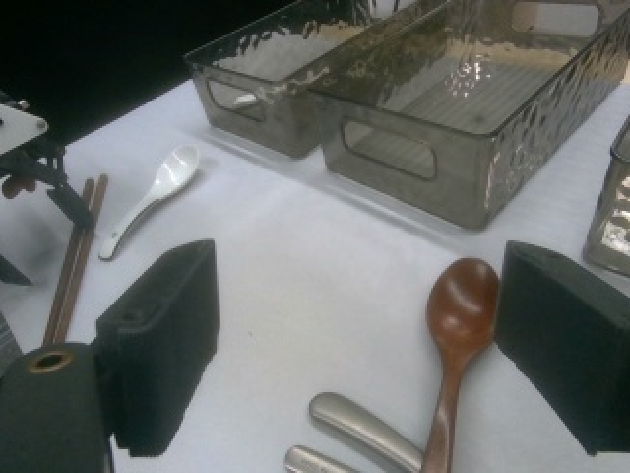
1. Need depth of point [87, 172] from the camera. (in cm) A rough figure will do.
46cm.
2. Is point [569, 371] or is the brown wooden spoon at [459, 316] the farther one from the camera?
The brown wooden spoon at [459, 316].
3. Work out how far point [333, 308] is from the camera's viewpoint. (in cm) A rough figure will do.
27cm.
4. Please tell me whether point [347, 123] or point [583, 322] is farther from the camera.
Point [347, 123].
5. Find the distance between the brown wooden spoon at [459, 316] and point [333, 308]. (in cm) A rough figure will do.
8cm.
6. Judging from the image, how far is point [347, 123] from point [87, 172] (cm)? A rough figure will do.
30cm.
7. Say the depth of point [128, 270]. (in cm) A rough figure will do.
33cm.
